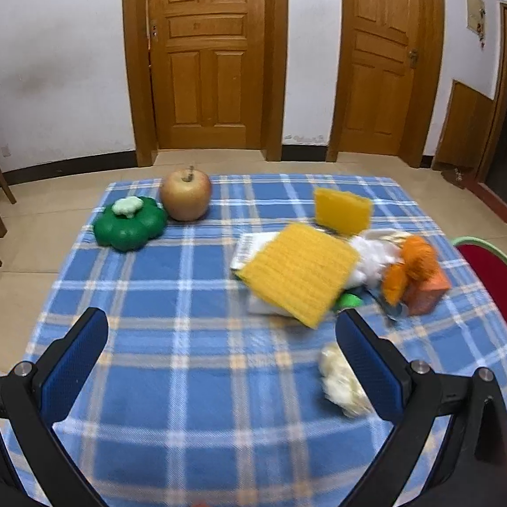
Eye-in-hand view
The width across the apple works out to 64 millimetres.
Between the green flower-shaped toy at (x=130, y=221) and the orange carton, the object deeper in the scene is the green flower-shaped toy.
In this photo, of the apple and the blue plaid cloth, the more distant one is the apple.
